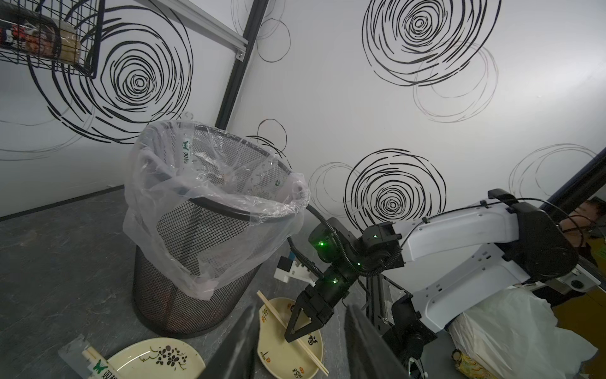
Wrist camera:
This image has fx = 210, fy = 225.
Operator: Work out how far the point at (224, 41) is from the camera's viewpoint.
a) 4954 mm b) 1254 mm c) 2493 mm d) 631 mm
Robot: d
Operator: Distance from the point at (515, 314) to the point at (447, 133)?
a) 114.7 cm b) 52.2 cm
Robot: b
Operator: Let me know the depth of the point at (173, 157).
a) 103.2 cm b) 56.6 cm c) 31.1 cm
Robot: c
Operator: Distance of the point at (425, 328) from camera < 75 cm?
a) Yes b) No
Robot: a
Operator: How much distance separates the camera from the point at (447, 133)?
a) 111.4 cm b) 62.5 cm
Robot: b
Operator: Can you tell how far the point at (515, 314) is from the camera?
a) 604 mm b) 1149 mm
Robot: a
